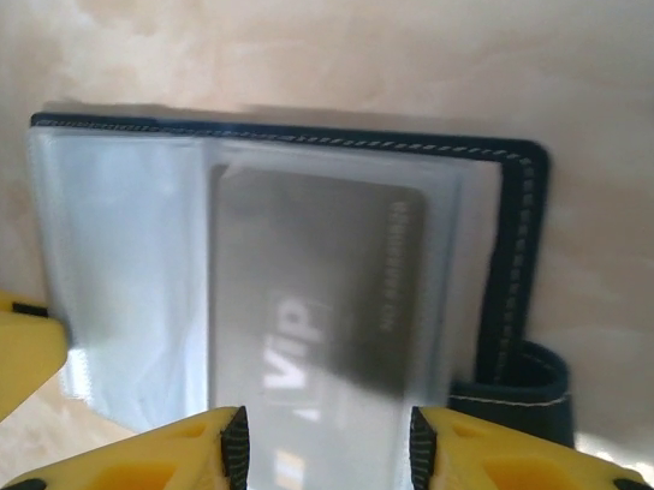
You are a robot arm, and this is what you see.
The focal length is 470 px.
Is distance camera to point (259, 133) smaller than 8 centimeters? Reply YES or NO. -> NO
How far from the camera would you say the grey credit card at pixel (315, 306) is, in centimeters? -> 10.9 centimeters
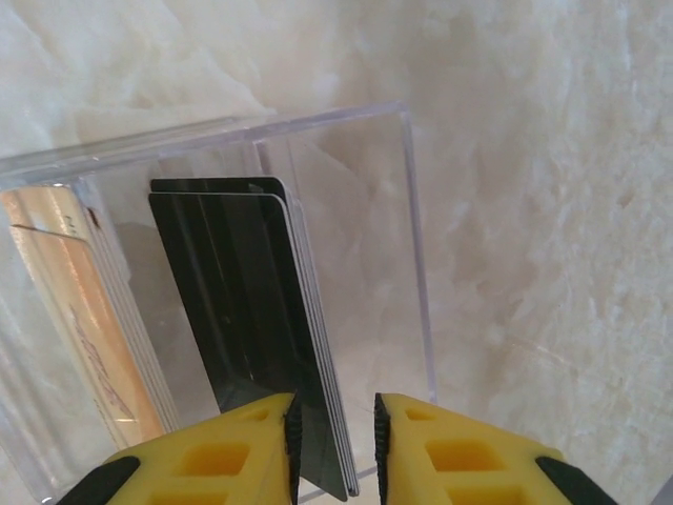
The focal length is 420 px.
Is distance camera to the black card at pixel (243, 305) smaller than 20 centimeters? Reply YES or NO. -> YES
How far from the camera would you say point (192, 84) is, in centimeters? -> 12.8 centimeters
